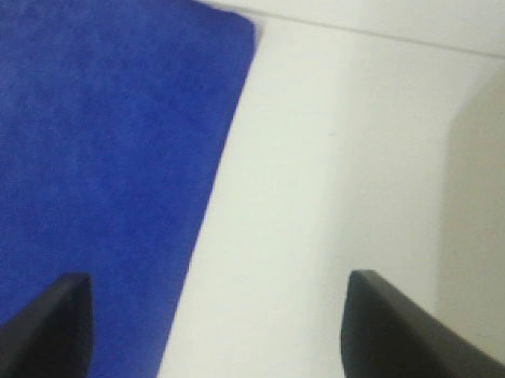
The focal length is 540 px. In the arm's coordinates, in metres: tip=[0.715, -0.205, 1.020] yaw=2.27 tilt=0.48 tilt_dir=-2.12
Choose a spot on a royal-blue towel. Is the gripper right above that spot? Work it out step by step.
Royal-blue towel: at (54, 103)
Spot straight below the gripper: (269, 248)
Offset right in the image ~ -0.161 m
Offset up in the image ~ 0.109 m
Image right, in the arm's axes = (cos(yaw), sin(yaw)) = (cos(2.27), sin(2.27)) = (-0.644, 0.765)
Image up, in the arm's axes = (-sin(yaw), cos(yaw)) = (-0.765, -0.644)
Move = offset right * image right + offset up * image up = -0.161 * (-0.644, 0.765) + 0.109 * (-0.765, -0.644) = (0.020, -0.193) m
Goal = tip + move = (0.715, -0.205) + (0.020, -0.193) = (0.735, -0.398) m
Distance to move = sqrt(0.020**2 + (-0.193)**2) = 0.194 m
Lined up (within 0.02 m)? 0.194 >= 0.02, so no
